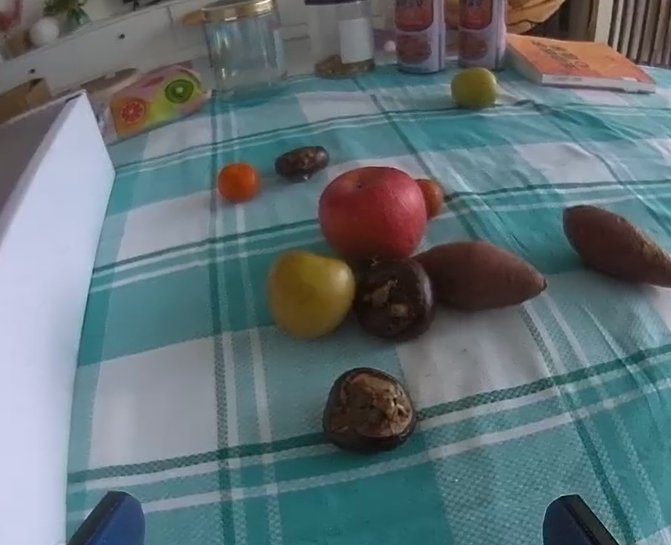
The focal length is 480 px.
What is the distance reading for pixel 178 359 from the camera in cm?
26.8

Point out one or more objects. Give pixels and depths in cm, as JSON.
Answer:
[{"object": "brown sweet potato", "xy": [478, 276], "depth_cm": 25.6}, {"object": "dark wrinkled fruit", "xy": [395, 299], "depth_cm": 25.2}, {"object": "green fruit", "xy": [474, 88], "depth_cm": 47.3}, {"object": "yellow fruit", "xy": [310, 294], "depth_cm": 24.6}, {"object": "red apple", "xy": [373, 211], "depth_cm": 27.1}]

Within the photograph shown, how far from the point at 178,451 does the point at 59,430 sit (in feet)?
0.23

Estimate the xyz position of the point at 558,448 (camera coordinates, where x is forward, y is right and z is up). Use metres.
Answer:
(0.204, 0.109, -0.081)

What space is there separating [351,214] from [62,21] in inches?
117.51

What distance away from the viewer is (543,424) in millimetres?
216

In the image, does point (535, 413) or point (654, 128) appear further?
point (654, 128)

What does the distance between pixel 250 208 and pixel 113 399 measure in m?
0.19

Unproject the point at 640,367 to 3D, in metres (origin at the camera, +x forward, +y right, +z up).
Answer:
(0.233, 0.174, -0.047)

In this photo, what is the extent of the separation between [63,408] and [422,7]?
558 mm

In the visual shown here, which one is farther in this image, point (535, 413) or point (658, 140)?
point (658, 140)

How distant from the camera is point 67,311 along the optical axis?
0.28 meters

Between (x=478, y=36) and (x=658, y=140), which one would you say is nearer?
(x=658, y=140)

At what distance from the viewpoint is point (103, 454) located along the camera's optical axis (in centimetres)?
22.4

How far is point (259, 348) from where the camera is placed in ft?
0.89

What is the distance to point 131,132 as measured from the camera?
521mm

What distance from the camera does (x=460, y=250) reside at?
0.867 ft

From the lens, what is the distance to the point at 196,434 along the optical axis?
0.23 metres
